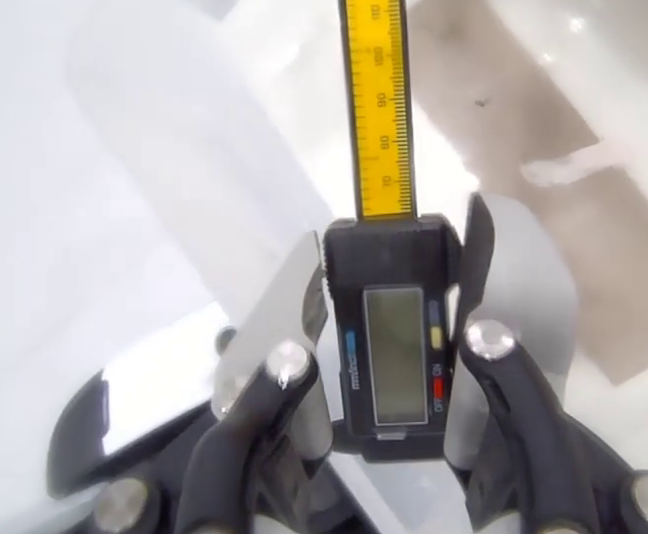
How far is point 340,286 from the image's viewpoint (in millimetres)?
117

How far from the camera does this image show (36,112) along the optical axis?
1.452 meters

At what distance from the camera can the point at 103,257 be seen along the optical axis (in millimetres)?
1318

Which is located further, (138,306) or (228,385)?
(138,306)

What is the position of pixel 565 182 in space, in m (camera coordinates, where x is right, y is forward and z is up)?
(0.113, 0.211, 0.040)

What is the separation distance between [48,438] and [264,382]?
159.6 centimetres

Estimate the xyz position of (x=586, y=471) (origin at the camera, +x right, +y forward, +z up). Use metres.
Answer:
(0.037, 0.063, -0.029)

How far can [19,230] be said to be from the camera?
1.459m

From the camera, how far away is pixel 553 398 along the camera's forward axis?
0.072 meters

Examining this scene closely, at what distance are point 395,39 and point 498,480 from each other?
0.093 metres

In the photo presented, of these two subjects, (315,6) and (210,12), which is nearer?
(315,6)

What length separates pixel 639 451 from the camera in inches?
7.86

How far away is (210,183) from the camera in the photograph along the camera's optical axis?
0.308 metres

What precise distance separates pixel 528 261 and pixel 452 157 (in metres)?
0.159

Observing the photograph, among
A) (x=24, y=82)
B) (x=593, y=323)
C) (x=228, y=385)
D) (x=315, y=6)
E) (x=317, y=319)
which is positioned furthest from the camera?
(x=24, y=82)

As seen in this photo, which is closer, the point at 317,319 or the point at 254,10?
the point at 317,319

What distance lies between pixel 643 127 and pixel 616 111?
1.4 centimetres

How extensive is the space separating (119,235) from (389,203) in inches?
51.10

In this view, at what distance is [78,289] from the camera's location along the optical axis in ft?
4.443

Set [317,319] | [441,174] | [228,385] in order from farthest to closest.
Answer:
[441,174] > [317,319] > [228,385]

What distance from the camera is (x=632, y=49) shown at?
0.195m

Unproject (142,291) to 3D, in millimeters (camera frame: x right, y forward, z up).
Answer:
(-449, 1263, -60)

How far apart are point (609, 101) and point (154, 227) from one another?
1189 mm
